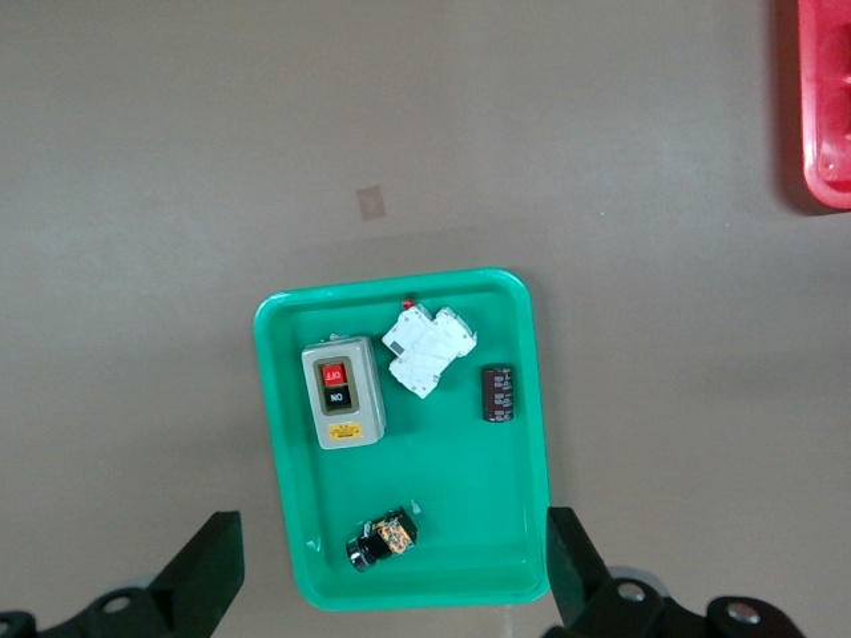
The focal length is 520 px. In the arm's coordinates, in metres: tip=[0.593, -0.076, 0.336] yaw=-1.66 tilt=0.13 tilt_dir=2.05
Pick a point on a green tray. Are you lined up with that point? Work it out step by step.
Green tray: pixel (293, 529)
Going straight down, the gripper lands at: (456, 339)
Error right in the picture ≈ -0.167 m
Error up in the picture ≈ -0.198 m
Picture right, in the arm's axes = (cos(yaw), sin(yaw)) = (cos(-1.66), sin(-1.66)) = (-0.089, -0.996)
Picture up, in the arm's axes = (-sin(yaw), cos(yaw)) = (0.996, -0.089)
Move = error right × picture right + error up × picture up = -0.167 × (-0.089, -0.996) + (-0.198) × (0.996, -0.089) = (-0.182, 0.184) m
Target = tip + move = (0.593, -0.076) + (-0.182, 0.184) = (0.411, 0.108) m
Distance to move = √((-0.182)² + 0.184²) = 0.259 m
Lined up (within 0.02 m)? 0.259 ≥ 0.02, so no
